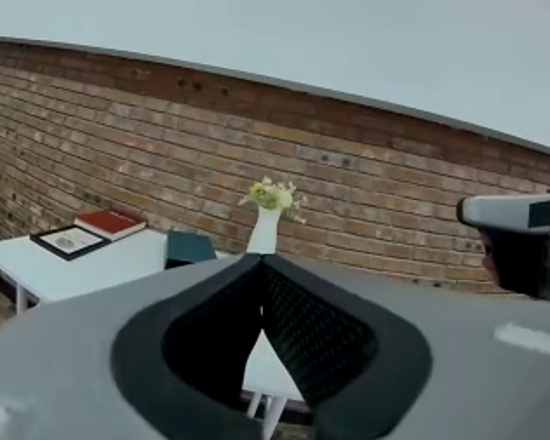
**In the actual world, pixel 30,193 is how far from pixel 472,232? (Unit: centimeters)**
208.3 cm

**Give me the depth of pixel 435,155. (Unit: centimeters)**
97.7 cm

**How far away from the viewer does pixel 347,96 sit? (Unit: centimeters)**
83.8 cm

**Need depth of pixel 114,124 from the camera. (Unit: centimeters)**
98.0 cm

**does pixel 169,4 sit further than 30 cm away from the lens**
yes

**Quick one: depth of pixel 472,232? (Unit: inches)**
40.7 in

